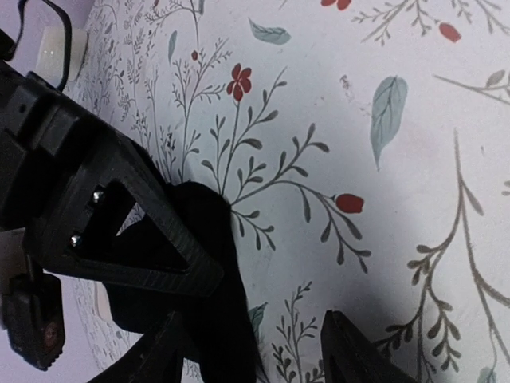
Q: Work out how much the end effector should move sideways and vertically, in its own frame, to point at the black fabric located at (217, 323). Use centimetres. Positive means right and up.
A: (-1.8, -2.8)
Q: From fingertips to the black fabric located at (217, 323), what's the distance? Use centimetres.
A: 3.9
